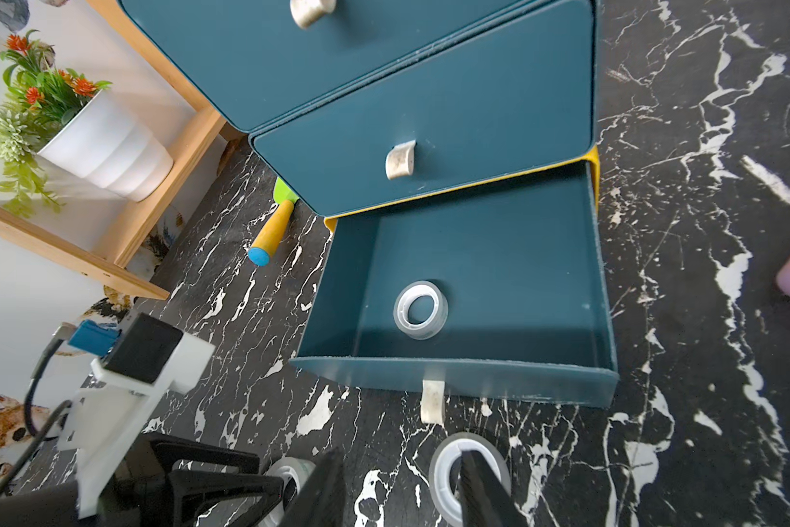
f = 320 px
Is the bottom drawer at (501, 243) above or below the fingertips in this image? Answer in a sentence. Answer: The bottom drawer at (501, 243) appears above the fingertips in the image.
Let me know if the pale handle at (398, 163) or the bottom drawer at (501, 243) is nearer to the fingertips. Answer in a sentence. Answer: Between the pale handle at (398, 163) and the bottom drawer at (501, 243), the closer to the fingers is the pale handle.
